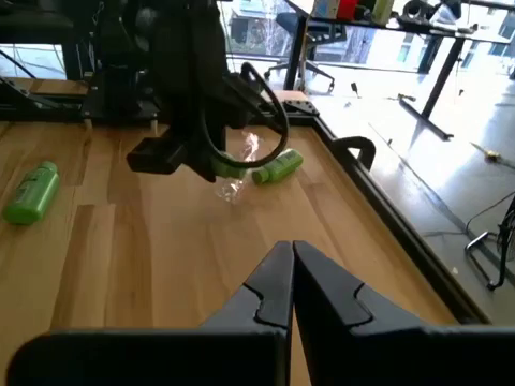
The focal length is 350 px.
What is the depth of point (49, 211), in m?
0.415
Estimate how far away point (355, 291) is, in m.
0.071
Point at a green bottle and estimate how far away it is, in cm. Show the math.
Position in the image: (38, 187)
Edge pixels: (20, 186), (49, 204)
Size in the image = sqrt((49 - 20)^2 + (204 - 186)^2) = 34 px
Physical size: about 4.1 cm
Distance = focal length * physical size / size in the image = 350 * 4.1 / 34 = 42.2 cm
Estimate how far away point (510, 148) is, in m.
2.981
